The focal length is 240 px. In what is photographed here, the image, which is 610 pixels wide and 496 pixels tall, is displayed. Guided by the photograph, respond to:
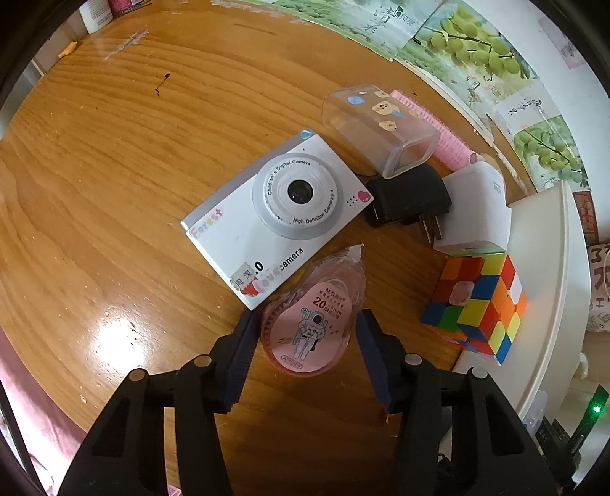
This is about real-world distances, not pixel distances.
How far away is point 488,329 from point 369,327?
0.078 meters

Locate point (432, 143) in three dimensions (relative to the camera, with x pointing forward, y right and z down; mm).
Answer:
(115, 76, -67)

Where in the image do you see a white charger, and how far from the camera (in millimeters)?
[480,210], 110 millimeters

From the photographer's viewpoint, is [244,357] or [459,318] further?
[459,318]

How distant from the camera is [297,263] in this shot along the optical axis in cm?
11.2

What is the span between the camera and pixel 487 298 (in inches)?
4.05

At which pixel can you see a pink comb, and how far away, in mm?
(450, 141), 142 mm

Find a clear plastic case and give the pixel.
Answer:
(377, 130)

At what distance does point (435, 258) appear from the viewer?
15.5cm

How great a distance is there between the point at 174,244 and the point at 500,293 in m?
0.192

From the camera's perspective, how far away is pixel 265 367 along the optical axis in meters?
0.124

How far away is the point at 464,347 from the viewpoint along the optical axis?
0.135 m

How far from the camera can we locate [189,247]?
0.119 metres

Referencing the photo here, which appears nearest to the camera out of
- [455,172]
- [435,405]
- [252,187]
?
[435,405]

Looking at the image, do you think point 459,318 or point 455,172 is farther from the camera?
point 455,172

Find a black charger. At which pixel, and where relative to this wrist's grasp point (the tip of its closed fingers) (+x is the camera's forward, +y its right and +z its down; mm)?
[408,195], offset (-5, 61, -70)

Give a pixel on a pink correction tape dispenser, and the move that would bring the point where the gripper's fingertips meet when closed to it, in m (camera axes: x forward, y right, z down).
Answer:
(309, 324), offset (-0.025, 0.002, -0.002)

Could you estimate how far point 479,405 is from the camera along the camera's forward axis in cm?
4.5

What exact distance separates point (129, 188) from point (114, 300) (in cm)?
6.9

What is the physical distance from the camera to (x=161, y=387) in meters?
0.061

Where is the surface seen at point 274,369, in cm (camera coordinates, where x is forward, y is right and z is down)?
(12.5, -1.8, 6.7)

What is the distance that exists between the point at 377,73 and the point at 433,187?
0.128 m
